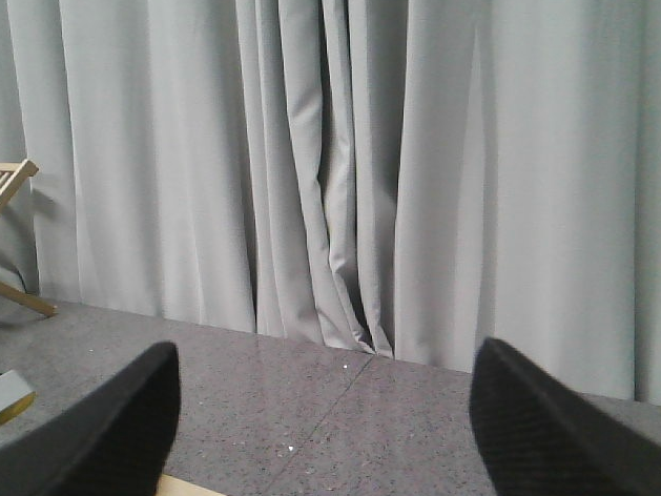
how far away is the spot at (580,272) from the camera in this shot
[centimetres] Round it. 59 cm from the camera.
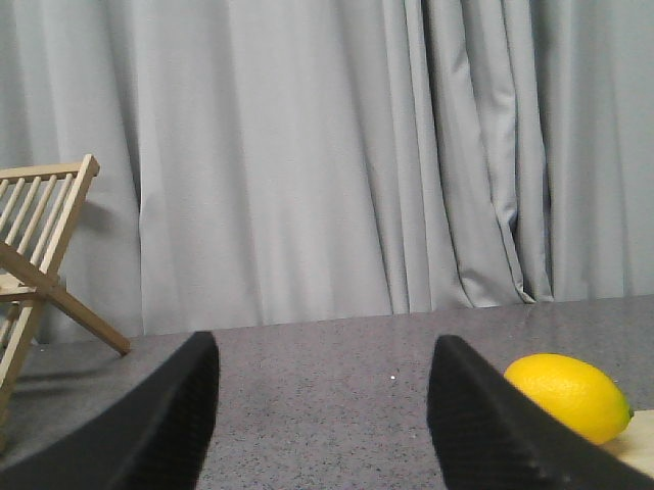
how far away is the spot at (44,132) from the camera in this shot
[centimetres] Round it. 74 cm from the camera.
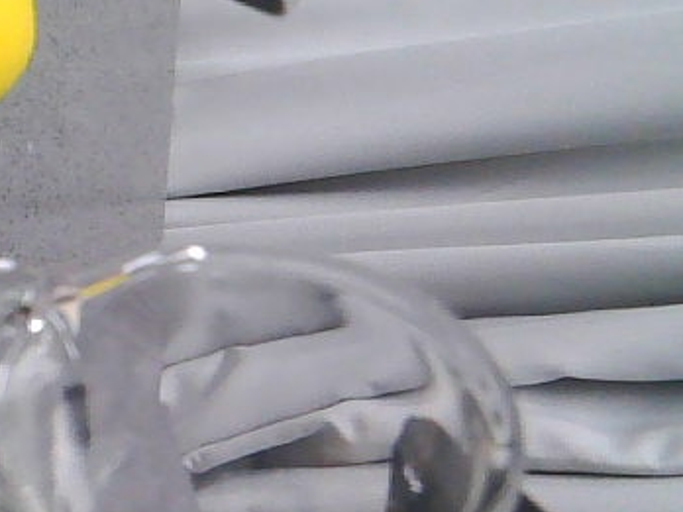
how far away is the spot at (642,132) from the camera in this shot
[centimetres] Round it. 63 cm from the camera.
